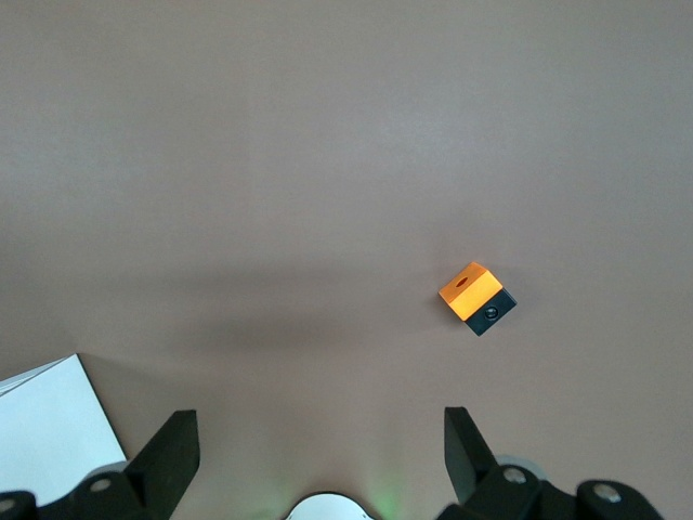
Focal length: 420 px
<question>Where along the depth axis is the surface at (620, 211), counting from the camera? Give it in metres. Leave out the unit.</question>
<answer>0.619</answer>
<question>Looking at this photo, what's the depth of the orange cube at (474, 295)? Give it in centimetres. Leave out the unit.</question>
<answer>57.0</answer>
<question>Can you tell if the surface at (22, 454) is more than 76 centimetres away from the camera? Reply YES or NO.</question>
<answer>NO</answer>
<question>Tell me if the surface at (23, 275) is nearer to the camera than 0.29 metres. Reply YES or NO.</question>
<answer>NO</answer>
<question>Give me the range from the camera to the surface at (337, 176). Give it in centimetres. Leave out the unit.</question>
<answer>61.8</answer>
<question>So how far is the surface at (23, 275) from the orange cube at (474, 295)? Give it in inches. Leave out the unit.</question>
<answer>27.0</answer>
